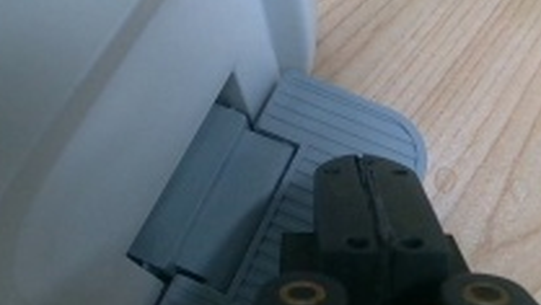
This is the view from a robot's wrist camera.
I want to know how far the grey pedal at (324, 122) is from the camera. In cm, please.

10.8

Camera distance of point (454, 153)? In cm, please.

12.7

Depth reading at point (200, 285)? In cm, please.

9.4

